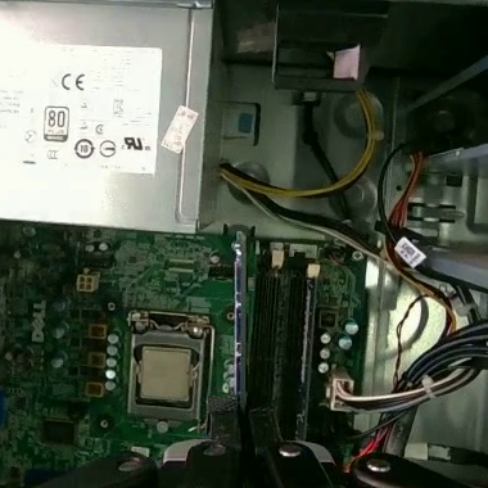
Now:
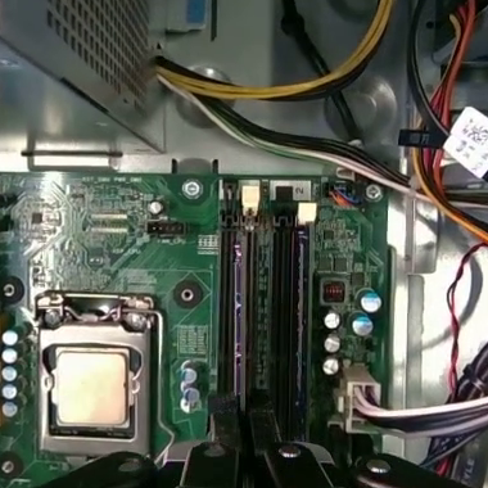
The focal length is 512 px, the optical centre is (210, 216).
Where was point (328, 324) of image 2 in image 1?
[323, 340]
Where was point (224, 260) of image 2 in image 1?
[257, 294]
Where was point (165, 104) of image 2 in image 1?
[221, 186]
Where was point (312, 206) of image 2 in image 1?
[317, 266]
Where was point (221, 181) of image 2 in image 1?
[258, 243]
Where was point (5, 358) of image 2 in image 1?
[109, 352]
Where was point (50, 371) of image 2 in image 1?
[138, 362]
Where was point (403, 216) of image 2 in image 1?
[377, 270]
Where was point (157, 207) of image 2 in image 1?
[216, 259]
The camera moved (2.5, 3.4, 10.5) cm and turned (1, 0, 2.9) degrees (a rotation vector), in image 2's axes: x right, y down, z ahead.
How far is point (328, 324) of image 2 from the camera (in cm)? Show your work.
In image 1: (323, 340)
Lens distortion: small
Without the rotation = (323, 340) rotated by (-1, 0, -2.9) degrees = (330, 344)
Shift in y = 344 - 324 = 20 px
Pixels from centre = 344 - 216 = 128 px
Depth = (focal length * move down - pixels from centre * move ahead) / shift = (512 * 3.4 - 128 * 10.5) / 20 = (1740.8 - 1344) / 20 = 396.8 / 20 = 19.8 cm
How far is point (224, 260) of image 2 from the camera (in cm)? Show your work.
In image 1: (257, 294)
Lens distortion: small
Without the rotation = (257, 294) rotated by (-1, 0, -2.9) degrees = (261, 301)
Shift in y = 301 - 260 = 41 px
Pixels from centre = 301 - 216 = 85 px
Depth = (focal length * move down - pixels from centre * move ahead) / shift = (512 * 3.4 - 85 * 10.5) / 41 = (1740.8 - 892.5) / 41 = 848.3 / 41 = 20.7 cm
